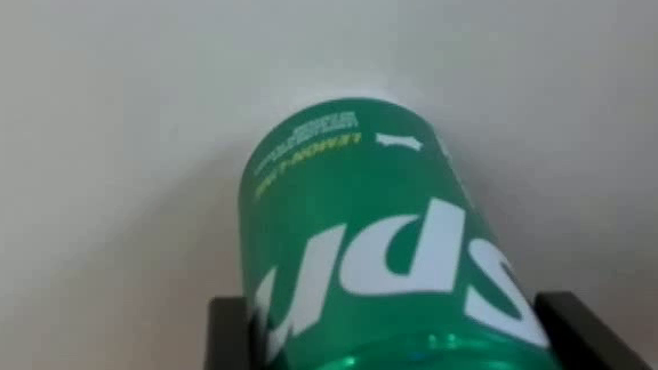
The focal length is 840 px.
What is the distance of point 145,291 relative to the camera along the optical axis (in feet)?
0.77

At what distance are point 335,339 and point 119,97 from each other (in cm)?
10.1

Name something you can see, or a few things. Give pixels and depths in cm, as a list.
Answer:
- Sprite can (369, 249): 14.8 cm

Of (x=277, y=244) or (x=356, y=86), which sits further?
(x=356, y=86)

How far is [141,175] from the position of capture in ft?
0.71

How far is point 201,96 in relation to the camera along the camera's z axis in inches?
8.18

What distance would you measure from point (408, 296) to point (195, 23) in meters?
0.10

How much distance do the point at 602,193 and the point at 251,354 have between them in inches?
5.00

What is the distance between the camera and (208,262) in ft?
0.76

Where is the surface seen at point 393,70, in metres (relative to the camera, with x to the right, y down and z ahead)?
(0.015, -0.028, 0.211)

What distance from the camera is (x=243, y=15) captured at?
19.9cm

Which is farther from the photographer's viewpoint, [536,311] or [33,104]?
[33,104]

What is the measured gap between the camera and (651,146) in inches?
9.10

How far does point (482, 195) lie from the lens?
9.17 inches

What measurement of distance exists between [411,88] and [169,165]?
64 millimetres

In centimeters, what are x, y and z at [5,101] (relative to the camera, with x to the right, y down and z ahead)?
(-8.0, -2.1, 20.2)

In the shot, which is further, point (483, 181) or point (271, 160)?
point (483, 181)

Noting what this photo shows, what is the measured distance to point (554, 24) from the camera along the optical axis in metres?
0.21
